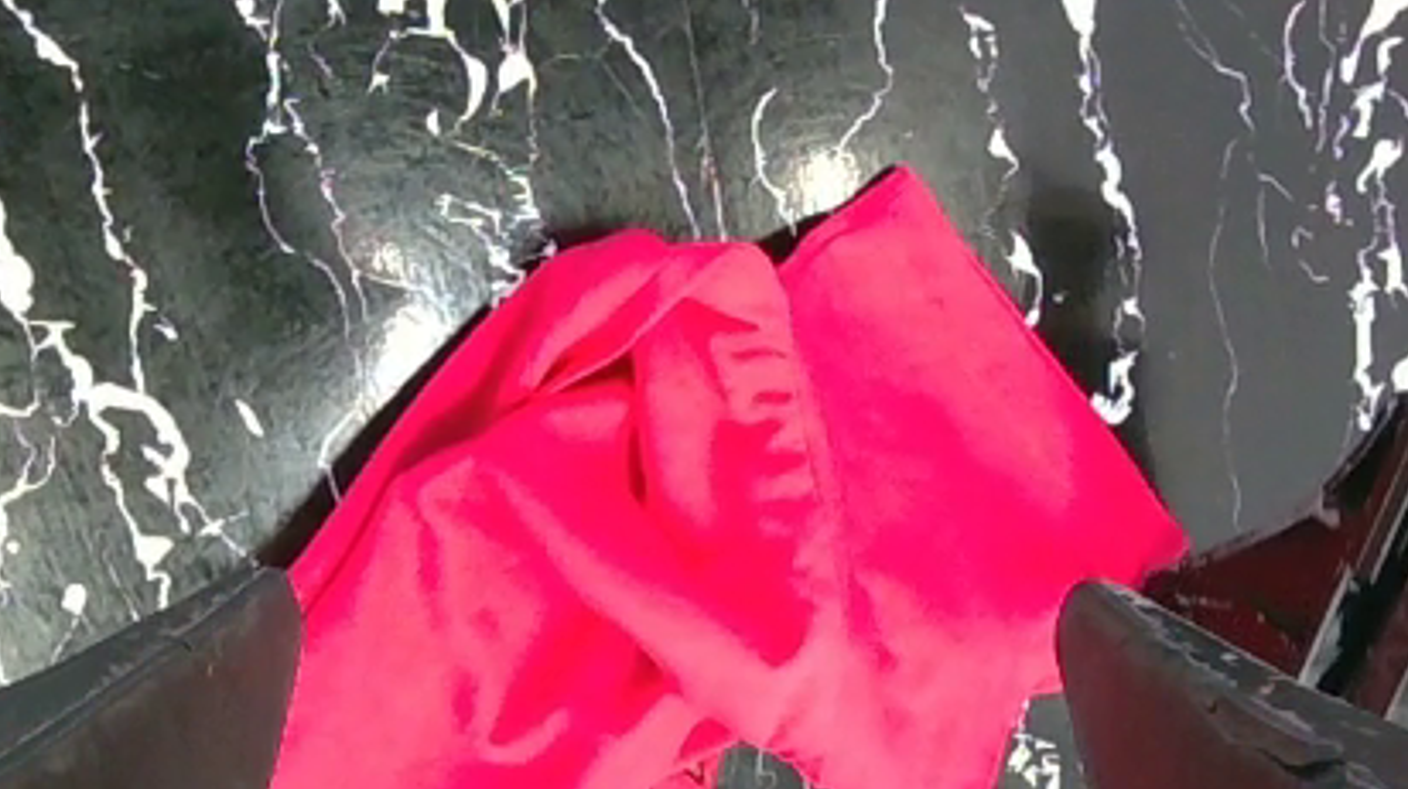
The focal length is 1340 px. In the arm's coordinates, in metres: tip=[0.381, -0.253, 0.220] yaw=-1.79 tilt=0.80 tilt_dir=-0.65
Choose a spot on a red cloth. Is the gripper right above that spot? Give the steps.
Red cloth: pixel (715, 496)
Spot straight below the gripper: (362, 385)
Offset right in the image ≈ 0.083 m
Offset up in the image ≈ -0.029 m
Image right, in the arm's axes = (cos(yaw), sin(yaw)) = (cos(-1.79), sin(-1.79)) = (-0.217, -0.976)
Image up, in the arm's axes = (-sin(yaw), cos(yaw)) = (0.976, -0.217)
Move = offset right × image right + offset up × image up = 0.083 × (-0.217, -0.976) + (-0.029) × (0.976, -0.217) = (-0.046, -0.075) m
New position = tip + move = (0.381, -0.253) + (-0.046, -0.075) = (0.335, -0.328) m
Length of the move = √((-0.046)² + (-0.075)²) = 0.088 m
Lined up (within 0.02 m)? 0.088 ≥ 0.02, so no
